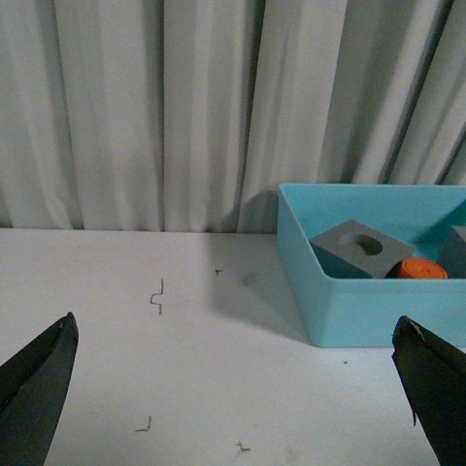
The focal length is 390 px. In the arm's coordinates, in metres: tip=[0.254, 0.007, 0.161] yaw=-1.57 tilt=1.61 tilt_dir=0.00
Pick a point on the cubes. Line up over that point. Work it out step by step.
Cubes: pixel (360, 249)
Going straight down, the gripper lands: below the picture
Error right in the picture ≈ 0.200 m
Error up in the picture ≈ 0.323 m
Picture right, in the arm's axes = (cos(yaw), sin(yaw)) = (cos(-1.57), sin(-1.57)) = (0.001, -1.000)
Picture up, in the arm's axes = (-sin(yaw), cos(yaw)) = (1.000, 0.001)
Move = error right * picture right + error up * picture up = 0.200 * (0.001, -1.000) + 0.323 * (1.000, 0.001) = (0.323, -0.200) m
Goal = tip + move = (0.254, 0.007) + (0.323, -0.200) = (0.577, -0.193) m
Distance to move = sqrt(0.323^2 + (-0.200)^2) = 0.380 m
Lined up before moving (within 0.02 m)? 0.380 >= 0.02, so no
